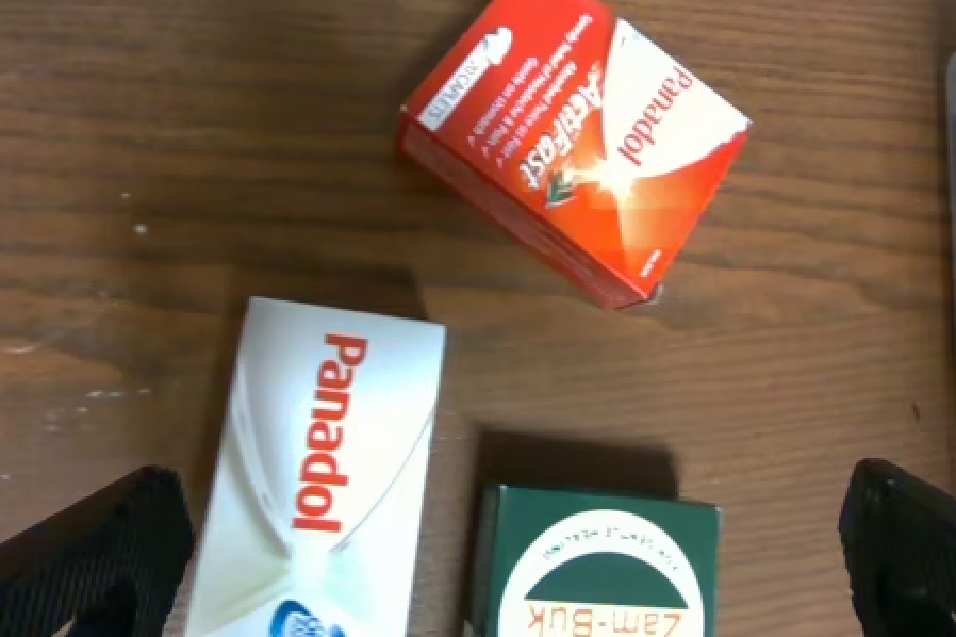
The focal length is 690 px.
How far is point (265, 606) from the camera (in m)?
0.16
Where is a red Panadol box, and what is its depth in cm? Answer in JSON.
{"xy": [567, 126], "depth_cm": 19.8}
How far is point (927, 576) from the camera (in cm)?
7.1
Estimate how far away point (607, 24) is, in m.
0.21
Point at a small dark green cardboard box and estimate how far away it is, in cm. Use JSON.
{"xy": [595, 561], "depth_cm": 17.9}
